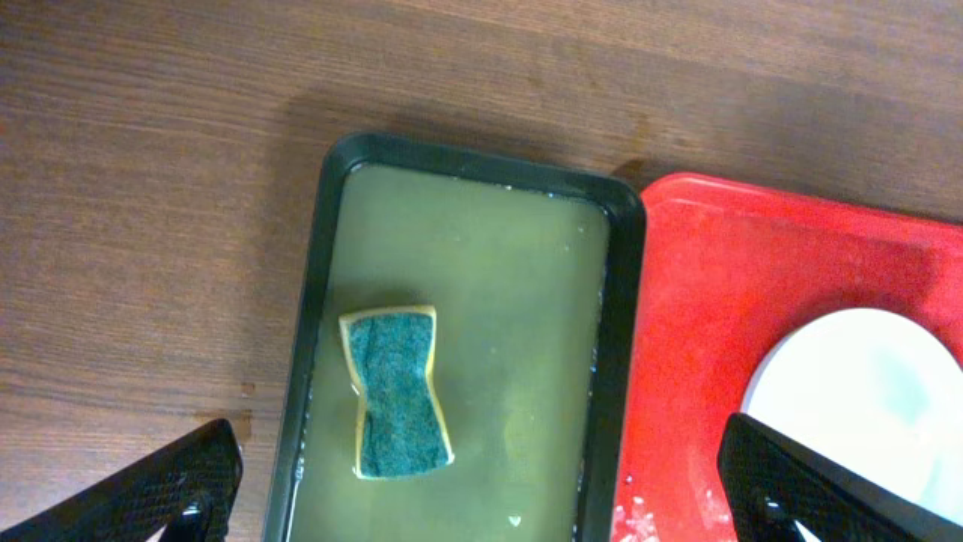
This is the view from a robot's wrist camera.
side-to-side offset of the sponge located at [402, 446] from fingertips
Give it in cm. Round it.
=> Left by 4 cm
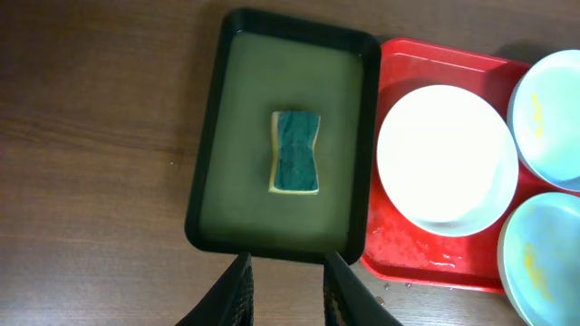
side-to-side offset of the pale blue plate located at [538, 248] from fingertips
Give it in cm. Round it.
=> Right by 32 cm
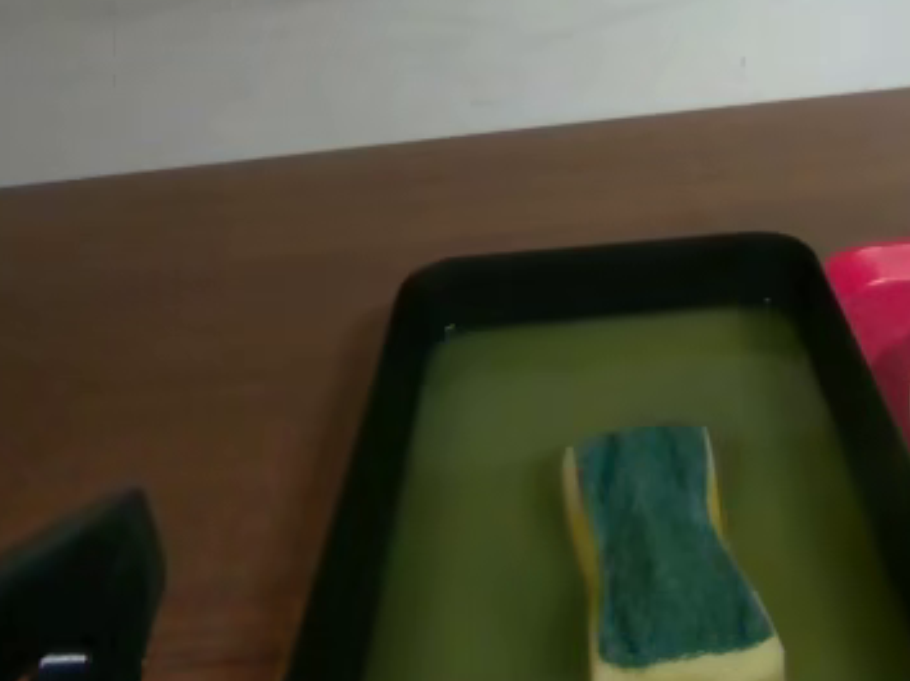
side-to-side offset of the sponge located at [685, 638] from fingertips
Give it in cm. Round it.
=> Right by 3 cm
